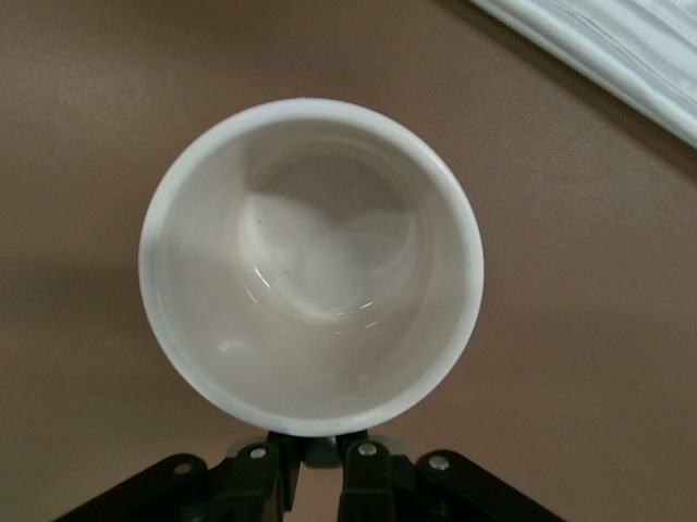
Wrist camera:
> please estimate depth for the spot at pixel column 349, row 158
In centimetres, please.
Close to 18.1 cm.
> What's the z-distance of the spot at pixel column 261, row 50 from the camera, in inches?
7.5 in from the camera.
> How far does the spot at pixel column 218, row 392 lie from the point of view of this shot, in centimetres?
Depth: 12.6 cm.
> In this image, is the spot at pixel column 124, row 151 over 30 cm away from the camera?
No
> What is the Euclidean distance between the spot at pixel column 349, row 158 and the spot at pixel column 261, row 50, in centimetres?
The distance is about 6.6 cm.
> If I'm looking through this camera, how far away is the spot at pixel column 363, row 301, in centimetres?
It's 20.1 cm away.
